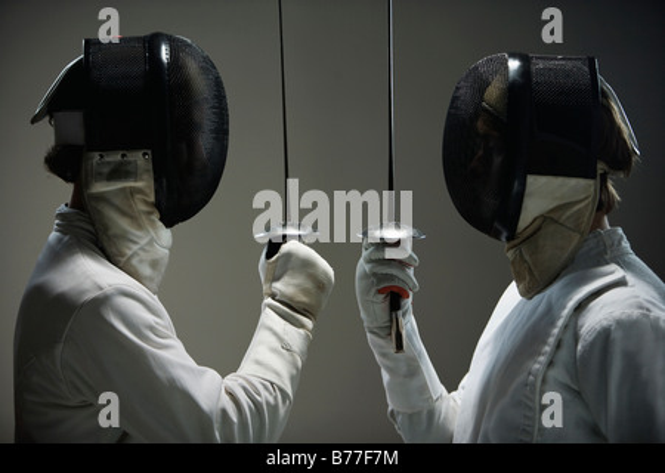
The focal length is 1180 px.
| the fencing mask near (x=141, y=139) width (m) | 0.3 |
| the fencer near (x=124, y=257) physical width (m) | 0.4 |
